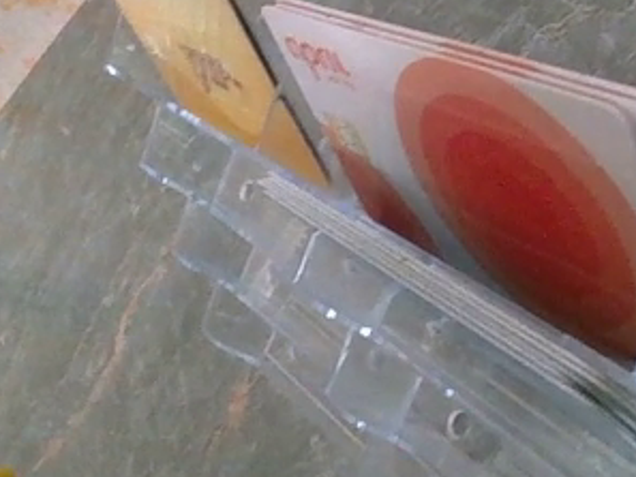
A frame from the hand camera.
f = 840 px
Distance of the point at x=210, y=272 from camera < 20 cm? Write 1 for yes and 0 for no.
0

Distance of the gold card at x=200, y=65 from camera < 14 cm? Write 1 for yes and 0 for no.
0

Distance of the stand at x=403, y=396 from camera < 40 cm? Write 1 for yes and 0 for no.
1

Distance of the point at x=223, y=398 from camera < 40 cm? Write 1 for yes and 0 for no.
1

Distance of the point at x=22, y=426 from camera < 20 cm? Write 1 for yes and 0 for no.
0

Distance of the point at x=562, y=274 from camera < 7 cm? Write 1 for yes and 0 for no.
0

